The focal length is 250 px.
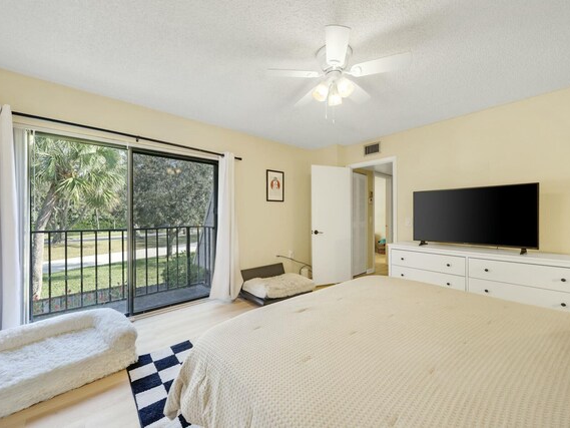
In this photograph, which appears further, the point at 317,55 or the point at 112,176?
the point at 112,176

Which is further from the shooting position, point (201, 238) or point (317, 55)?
point (201, 238)

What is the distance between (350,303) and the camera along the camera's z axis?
4.97 ft

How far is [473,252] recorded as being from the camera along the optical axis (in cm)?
263

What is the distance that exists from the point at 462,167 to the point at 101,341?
4041mm

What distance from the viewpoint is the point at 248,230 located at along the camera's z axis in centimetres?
369

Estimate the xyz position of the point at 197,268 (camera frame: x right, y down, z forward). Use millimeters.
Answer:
(-1339, 827, 3740)

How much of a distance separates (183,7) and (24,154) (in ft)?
6.24

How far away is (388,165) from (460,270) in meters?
2.77

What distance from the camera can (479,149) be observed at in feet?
9.48

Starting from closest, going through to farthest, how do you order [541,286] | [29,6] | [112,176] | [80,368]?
[29,6], [80,368], [541,286], [112,176]

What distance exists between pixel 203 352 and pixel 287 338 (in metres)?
0.37

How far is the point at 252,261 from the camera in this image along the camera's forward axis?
3725 mm

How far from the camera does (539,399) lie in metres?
0.74

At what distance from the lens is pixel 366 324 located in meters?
1.23

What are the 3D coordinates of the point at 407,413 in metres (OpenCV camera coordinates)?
(0.33, 0.55, 0.69)

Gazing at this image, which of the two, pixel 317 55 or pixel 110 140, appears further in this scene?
pixel 110 140

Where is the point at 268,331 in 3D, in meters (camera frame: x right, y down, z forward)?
(-0.08, 0.55, 1.15)

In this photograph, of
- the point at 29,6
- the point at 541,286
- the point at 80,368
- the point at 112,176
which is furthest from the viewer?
the point at 112,176

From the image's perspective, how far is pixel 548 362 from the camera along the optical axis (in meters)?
0.93

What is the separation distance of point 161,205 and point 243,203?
110 cm

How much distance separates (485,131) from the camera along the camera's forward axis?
9.33 ft

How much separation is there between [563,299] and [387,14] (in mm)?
2676
